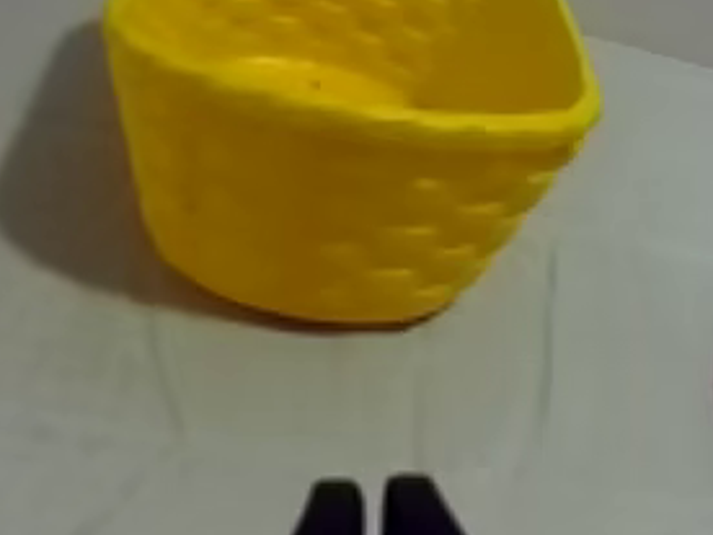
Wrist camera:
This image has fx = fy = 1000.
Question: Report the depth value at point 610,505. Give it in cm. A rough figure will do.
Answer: 38 centimetres

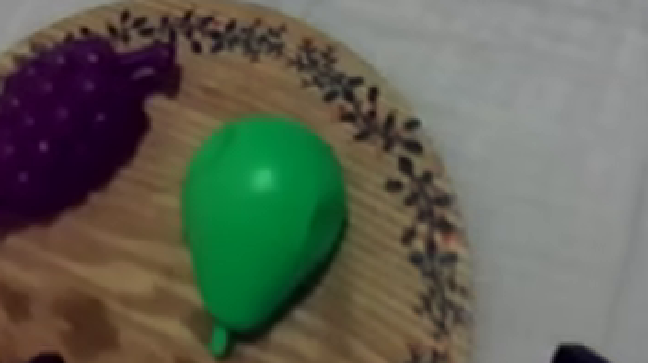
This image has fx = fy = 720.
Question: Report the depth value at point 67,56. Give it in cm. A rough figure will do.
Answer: 31 centimetres

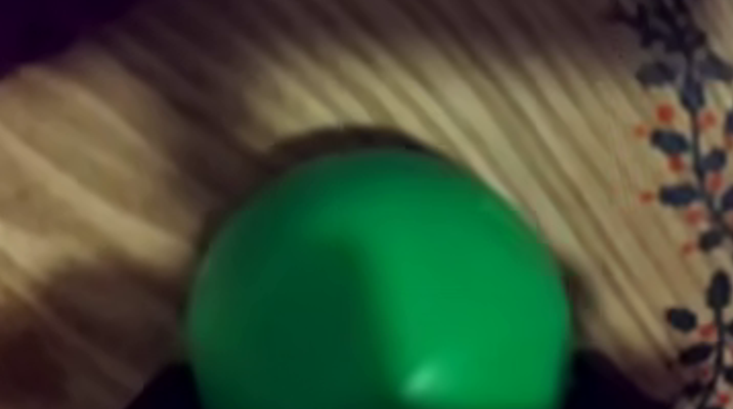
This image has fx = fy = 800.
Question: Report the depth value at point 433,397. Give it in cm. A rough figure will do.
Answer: 11 centimetres

